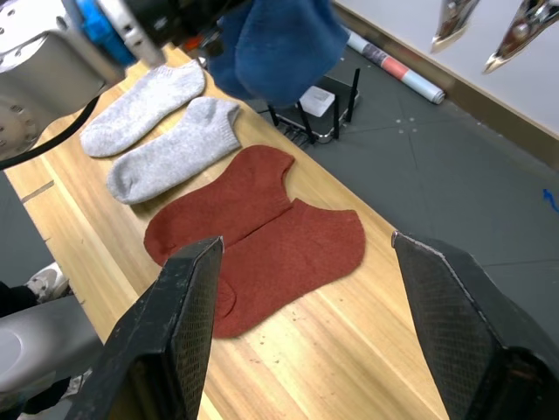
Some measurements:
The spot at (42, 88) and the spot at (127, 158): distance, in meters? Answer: It comes to 0.23 m.
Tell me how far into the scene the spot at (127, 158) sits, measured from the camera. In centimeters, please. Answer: I'd say 42 cm.
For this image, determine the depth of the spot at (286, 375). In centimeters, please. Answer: It's roughly 31 cm from the lens.
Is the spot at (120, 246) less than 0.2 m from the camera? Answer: no
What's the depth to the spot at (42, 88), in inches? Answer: I'd estimate 8 in.
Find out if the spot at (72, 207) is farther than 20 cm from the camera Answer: yes
